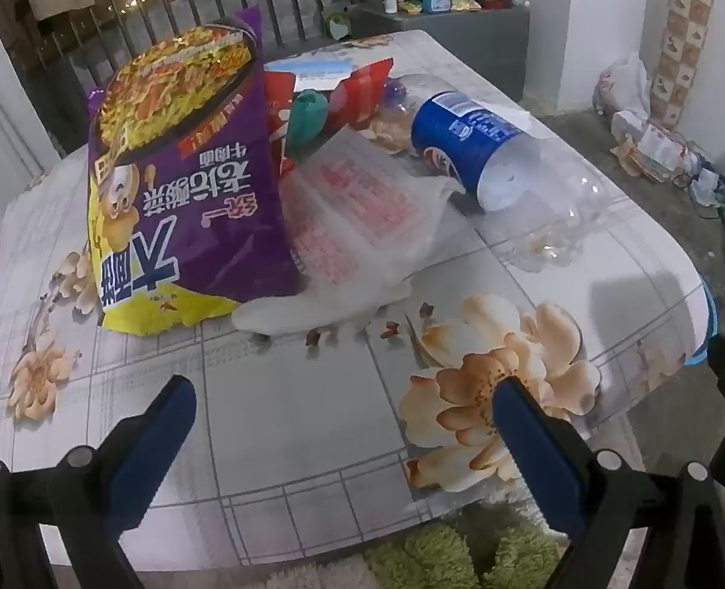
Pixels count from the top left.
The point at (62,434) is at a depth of 7.0 inches.
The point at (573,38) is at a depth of 36.8 inches.
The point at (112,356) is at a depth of 8.4 inches.
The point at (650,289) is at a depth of 7.8 inches.
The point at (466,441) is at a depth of 6.4 inches.
